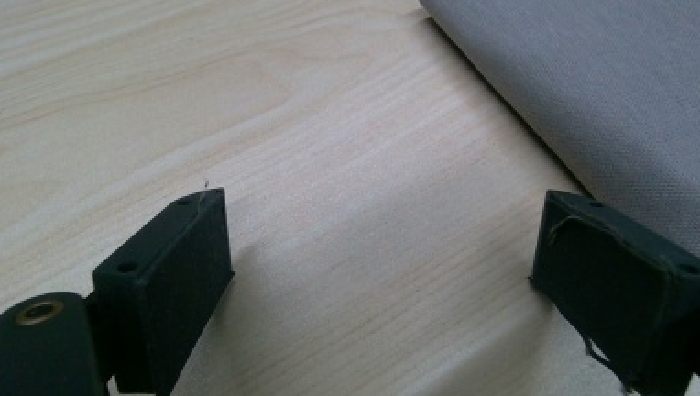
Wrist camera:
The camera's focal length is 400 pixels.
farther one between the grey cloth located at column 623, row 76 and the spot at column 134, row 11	the spot at column 134, row 11
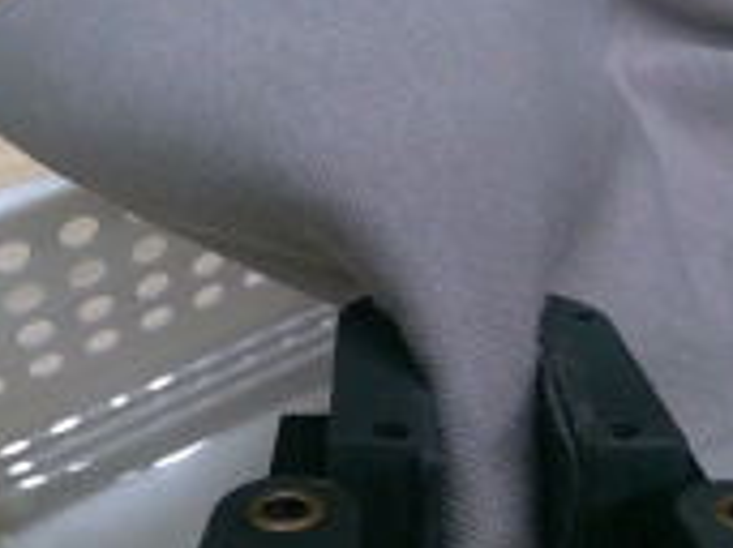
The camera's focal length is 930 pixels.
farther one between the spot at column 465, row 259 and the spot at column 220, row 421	the spot at column 220, row 421
